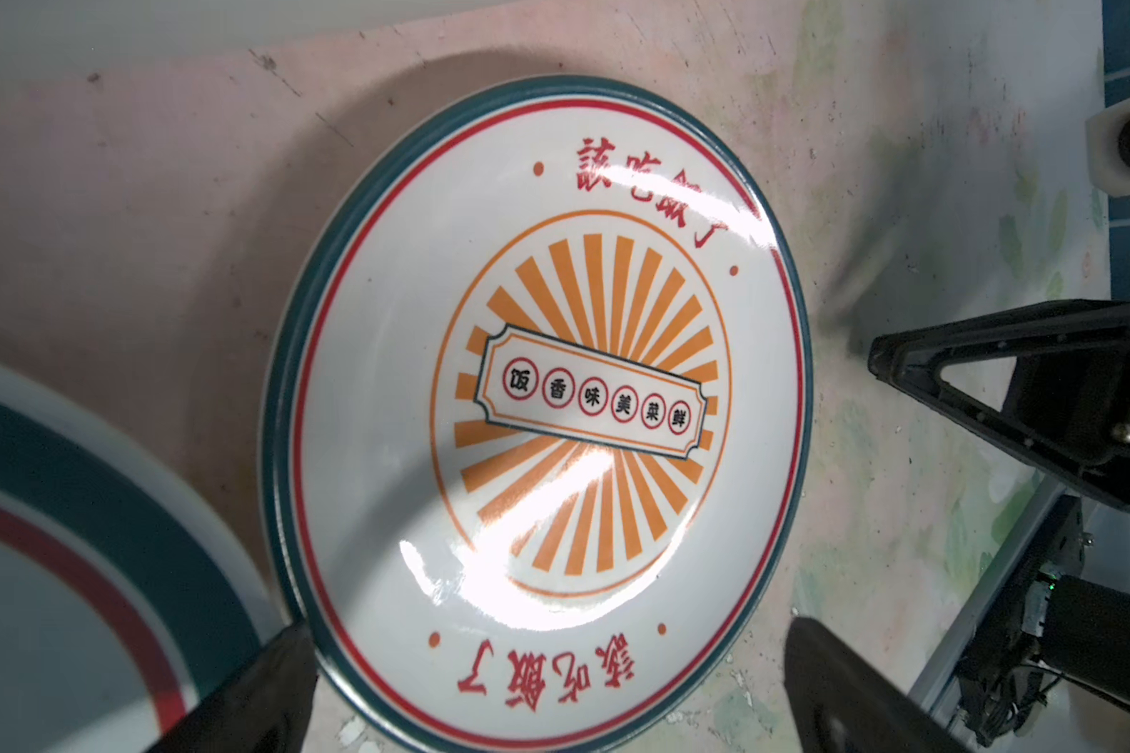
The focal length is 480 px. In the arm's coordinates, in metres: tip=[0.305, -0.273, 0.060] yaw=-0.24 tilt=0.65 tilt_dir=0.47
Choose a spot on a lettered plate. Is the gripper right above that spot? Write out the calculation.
Lettered plate: pixel (535, 424)
Spot straight below the gripper: (465, 558)
Gap right in the picture ≈ 0.020 m
Gap up in the picture ≈ 0.032 m
Picture right, in the arm's axes = (cos(yaw), sin(yaw)) = (cos(-0.24), sin(-0.24)) = (0.971, -0.238)
Picture up, in the arm's axes = (-sin(yaw), cos(yaw)) = (0.238, 0.971)
Move = gap right * picture right + gap up * picture up = 0.020 * (0.971, -0.238) + 0.032 * (0.238, 0.971) = (0.027, 0.026) m
Target = tip + move = (0.305, -0.273) + (0.027, 0.026) = (0.332, -0.247) m
Length of the move = sqrt(0.027^2 + 0.026^2) = 0.037 m
Lined up (within 0.02 m)? 0.037 >= 0.02, so no
